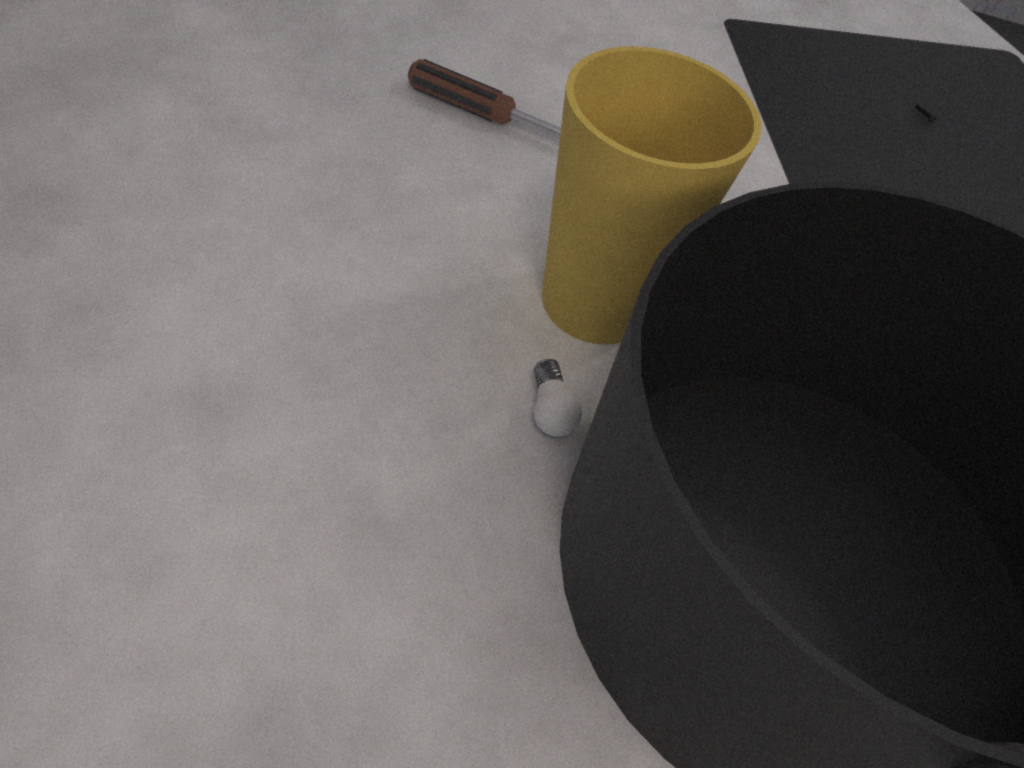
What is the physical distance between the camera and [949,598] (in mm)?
325

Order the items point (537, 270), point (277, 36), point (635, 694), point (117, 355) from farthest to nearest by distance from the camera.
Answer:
point (277, 36) → point (537, 270) → point (117, 355) → point (635, 694)

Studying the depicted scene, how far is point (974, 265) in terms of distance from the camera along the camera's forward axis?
306 mm

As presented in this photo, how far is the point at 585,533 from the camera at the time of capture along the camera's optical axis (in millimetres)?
273

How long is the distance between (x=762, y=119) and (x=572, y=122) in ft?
0.884

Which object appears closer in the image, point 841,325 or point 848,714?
point 848,714

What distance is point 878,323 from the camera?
1.119ft

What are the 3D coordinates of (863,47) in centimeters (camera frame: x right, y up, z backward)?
(26.1, 25.0, -59.6)

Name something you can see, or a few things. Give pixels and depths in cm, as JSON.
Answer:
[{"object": "cup", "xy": [632, 189], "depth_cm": 29.8}, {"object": "screwdriver", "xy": [471, 96], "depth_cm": 46.3}]

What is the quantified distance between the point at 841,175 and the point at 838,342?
0.188 metres

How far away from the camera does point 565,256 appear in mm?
348

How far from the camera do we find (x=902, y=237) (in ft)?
1.010

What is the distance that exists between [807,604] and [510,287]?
0.195 metres

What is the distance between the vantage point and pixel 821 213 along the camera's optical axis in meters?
0.300

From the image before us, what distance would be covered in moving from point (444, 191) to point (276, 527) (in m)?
0.209

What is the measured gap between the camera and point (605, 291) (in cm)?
34.9

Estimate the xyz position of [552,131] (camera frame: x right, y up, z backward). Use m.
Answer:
(0.023, 0.145, -0.460)

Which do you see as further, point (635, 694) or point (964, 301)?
point (964, 301)
